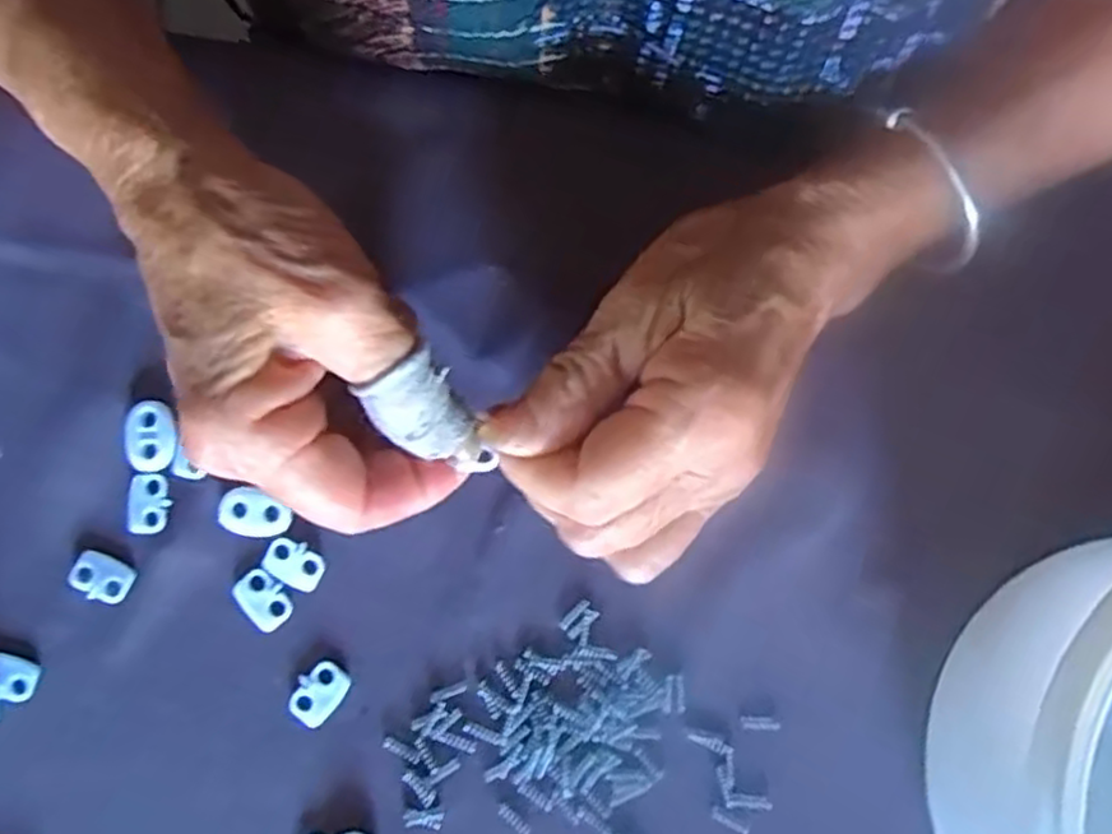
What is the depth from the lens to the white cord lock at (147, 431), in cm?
27.0
